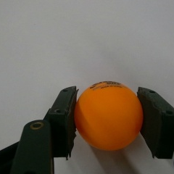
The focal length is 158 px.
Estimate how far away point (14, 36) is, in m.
0.165
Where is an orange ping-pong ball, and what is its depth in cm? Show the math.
Pixel: (108, 117)
Edges: (109, 81), (109, 150)
Apparent size = 150 - 81 = 69 px
Physical size ≈ 3.4 cm
Distance from the camera = focal length × physical size / apparent size = 158 × 3.4 / 69 = 7.8 cm
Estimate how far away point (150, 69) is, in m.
0.135
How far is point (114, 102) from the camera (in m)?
0.074
